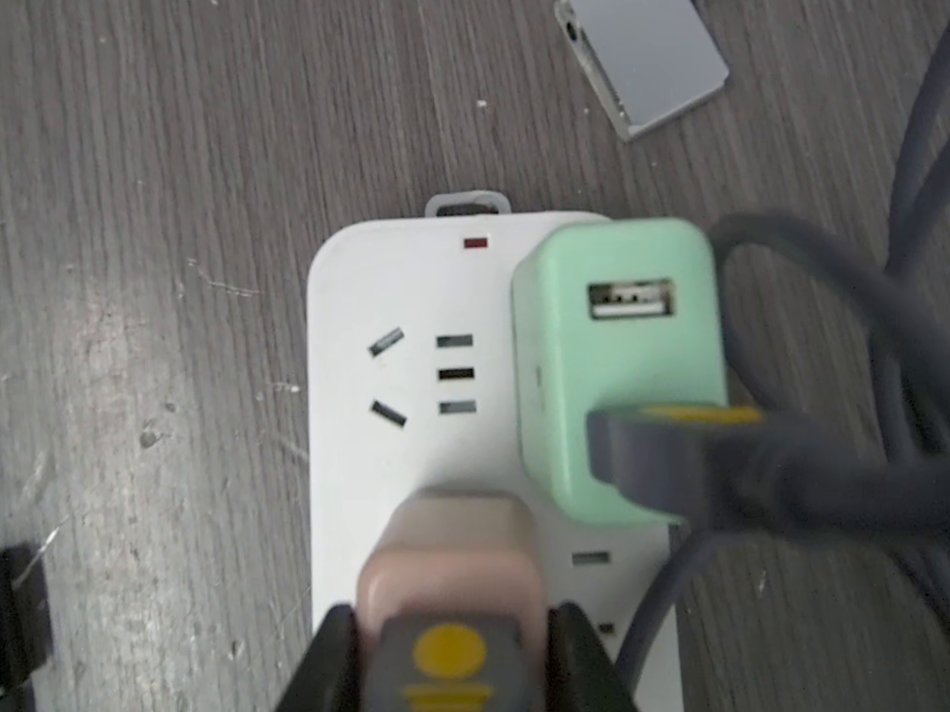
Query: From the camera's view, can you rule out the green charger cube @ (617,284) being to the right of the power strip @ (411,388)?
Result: no
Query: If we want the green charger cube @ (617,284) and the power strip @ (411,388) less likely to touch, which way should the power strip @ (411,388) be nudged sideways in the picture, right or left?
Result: left
